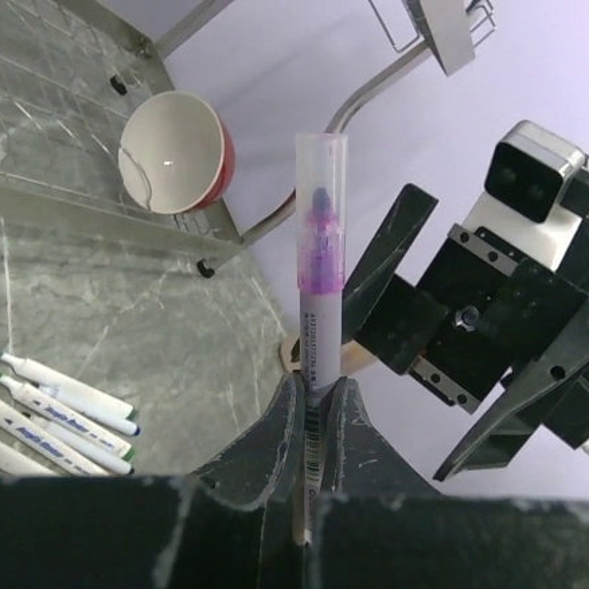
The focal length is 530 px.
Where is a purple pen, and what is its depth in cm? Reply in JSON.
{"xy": [320, 153], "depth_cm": 11.5}
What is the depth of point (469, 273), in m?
0.307
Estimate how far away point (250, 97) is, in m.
0.797
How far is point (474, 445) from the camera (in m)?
0.236
